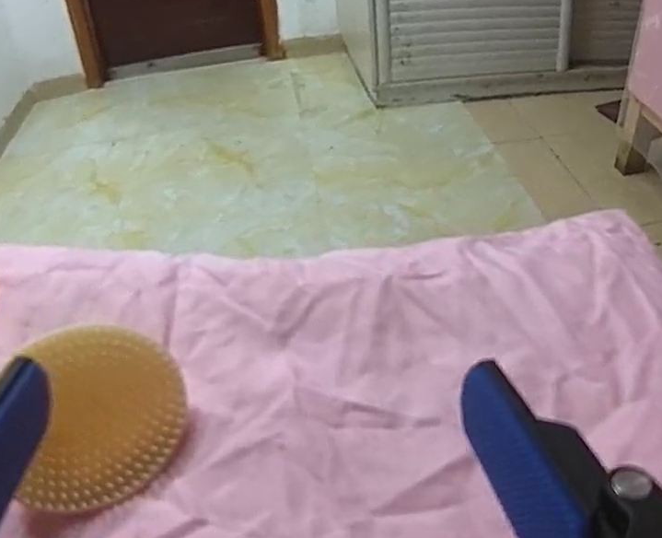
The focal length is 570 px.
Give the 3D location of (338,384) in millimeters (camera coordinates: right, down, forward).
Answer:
(3, 43, 208)

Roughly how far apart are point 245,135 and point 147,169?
0.351 meters

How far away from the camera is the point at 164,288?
0.245 metres

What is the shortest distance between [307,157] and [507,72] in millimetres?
850

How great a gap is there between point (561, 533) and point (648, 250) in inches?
9.39

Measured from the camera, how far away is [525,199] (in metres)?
1.537

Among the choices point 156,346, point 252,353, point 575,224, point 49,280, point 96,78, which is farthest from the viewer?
point 96,78

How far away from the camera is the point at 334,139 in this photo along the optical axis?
1825 mm

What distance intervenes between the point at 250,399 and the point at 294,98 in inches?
78.14

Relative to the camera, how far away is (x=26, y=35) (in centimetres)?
209.6

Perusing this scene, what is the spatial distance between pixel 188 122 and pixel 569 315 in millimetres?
1952

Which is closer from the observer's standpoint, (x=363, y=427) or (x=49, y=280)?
(x=363, y=427)

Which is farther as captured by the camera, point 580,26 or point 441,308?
point 580,26

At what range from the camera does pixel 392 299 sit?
0.232m

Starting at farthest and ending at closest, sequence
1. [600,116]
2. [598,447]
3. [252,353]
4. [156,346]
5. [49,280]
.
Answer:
1. [600,116]
2. [49,280]
3. [252,353]
4. [156,346]
5. [598,447]

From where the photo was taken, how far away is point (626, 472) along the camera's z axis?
8.0 centimetres

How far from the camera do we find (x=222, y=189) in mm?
1652

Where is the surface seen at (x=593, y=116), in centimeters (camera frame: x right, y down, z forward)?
(97.0, -52.7, 185.8)

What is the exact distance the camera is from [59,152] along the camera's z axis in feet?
6.261

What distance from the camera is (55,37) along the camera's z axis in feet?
7.048

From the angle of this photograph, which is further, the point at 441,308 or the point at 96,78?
the point at 96,78

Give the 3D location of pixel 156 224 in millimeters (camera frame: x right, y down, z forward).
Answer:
(-490, -123, 1539)

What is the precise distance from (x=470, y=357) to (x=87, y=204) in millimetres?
1658
